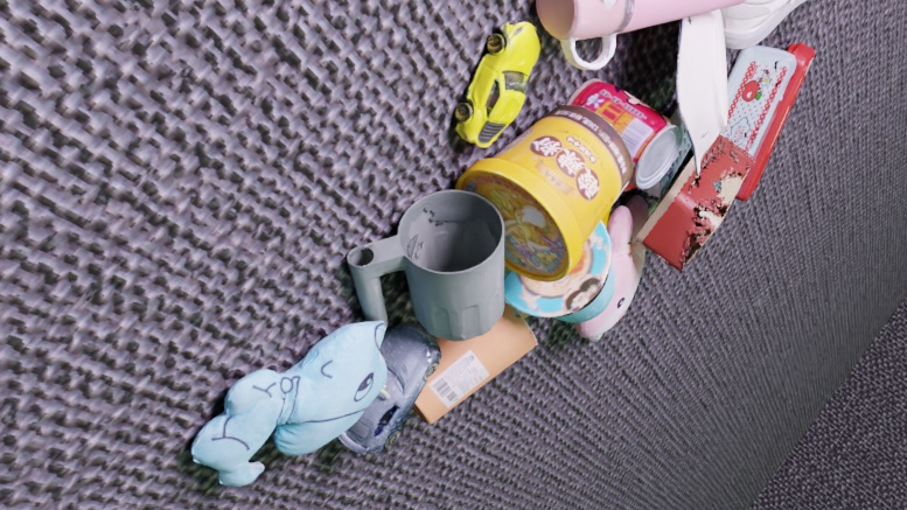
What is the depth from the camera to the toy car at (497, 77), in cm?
83.1
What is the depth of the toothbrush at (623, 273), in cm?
124.2
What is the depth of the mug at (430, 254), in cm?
87.0
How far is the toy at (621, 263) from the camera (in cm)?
116.6
